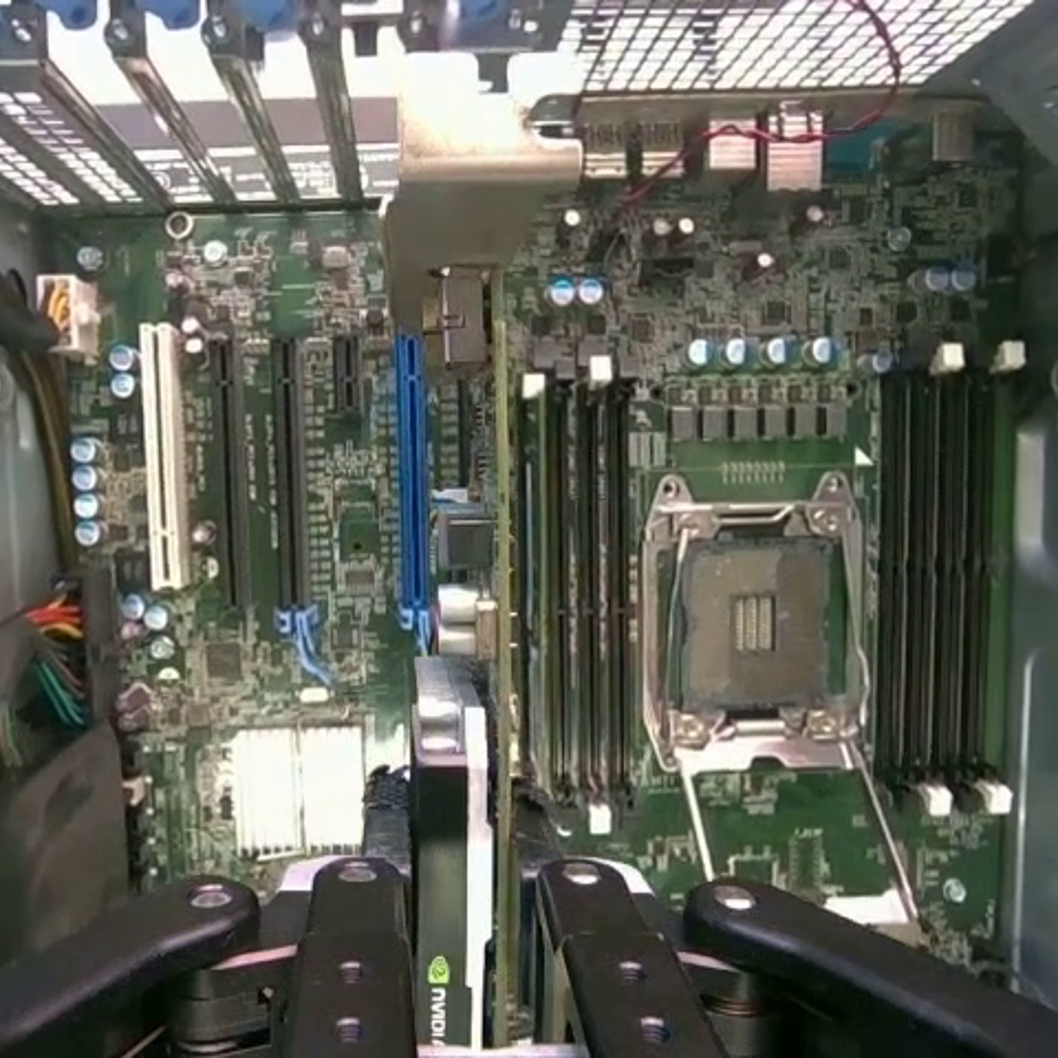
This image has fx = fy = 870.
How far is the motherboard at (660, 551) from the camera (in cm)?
29.8
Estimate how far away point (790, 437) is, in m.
0.29
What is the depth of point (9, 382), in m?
0.25
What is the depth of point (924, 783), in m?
0.29
